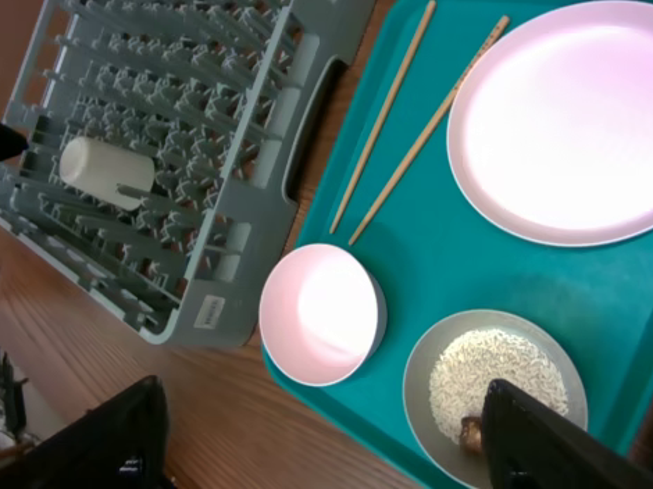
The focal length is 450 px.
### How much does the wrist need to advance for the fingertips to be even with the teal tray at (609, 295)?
It's 20.0 centimetres.

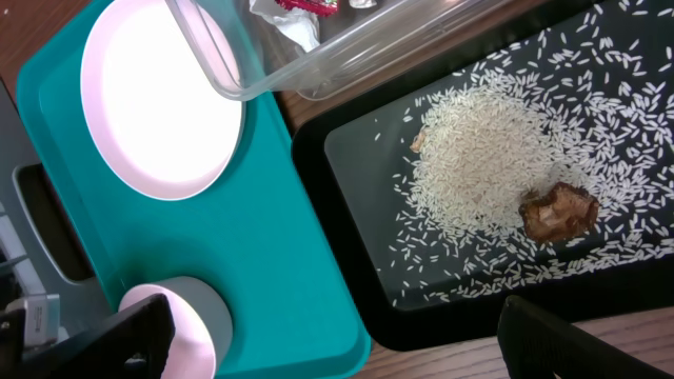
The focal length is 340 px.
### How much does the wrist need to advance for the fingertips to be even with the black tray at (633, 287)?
It's 11.2 centimetres.

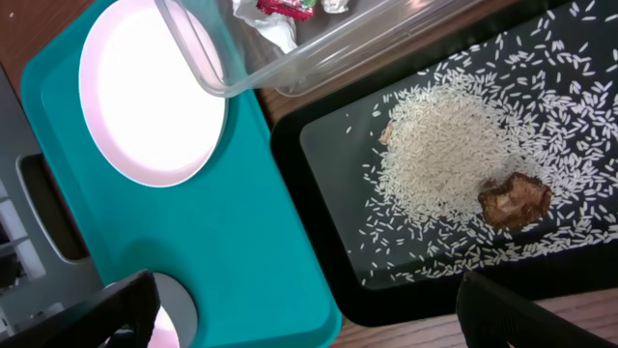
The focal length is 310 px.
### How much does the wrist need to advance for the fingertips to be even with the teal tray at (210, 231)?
It's 21.3 centimetres.

